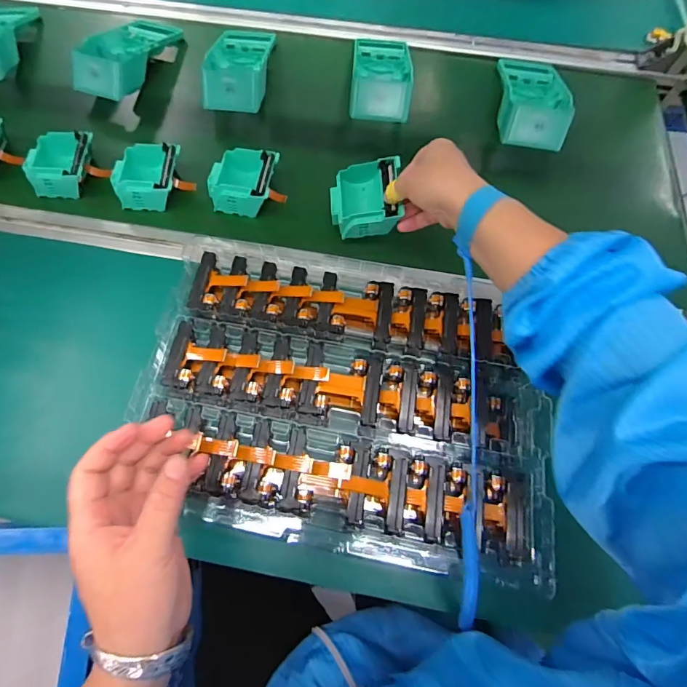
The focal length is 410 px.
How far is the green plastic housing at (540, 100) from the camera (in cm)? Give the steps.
Edge pixels: (536, 63), (537, 149)
True size ≈ 12.1 cm
Size in pixels = √((537 - 536)² + (149 - 63)²) = 86 px
Depth = focal length · true size / size in pixels = 410 · 12.1 / 86 = 57.7 cm
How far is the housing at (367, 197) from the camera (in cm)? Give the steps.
Edge pixels: (367, 162), (367, 237)
True size ≈ 8.7 cm
Size in pixels = 237 - 162 = 75 px
Depth = focal length · true size / size in pixels = 410 · 8.7 / 75 = 47.6 cm
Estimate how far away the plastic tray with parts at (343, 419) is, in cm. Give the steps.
Edge pixels: (139, 382), (548, 459)
True size ≈ 40.2 cm
Size in pixels = √((548 - 139)² + (459 - 382)²) = 416 px
Depth = focal length · true size / size in pixels = 410 · 40.2 / 416 = 39.6 cm
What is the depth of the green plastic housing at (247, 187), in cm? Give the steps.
Edge pixels: (207, 191), (276, 191)
True size ≈ 8.5 cm
Size in pixels = 276 - 207 = 69 px
Depth = focal length · true size / size in pixels = 410 · 8.5 / 69 = 50.5 cm
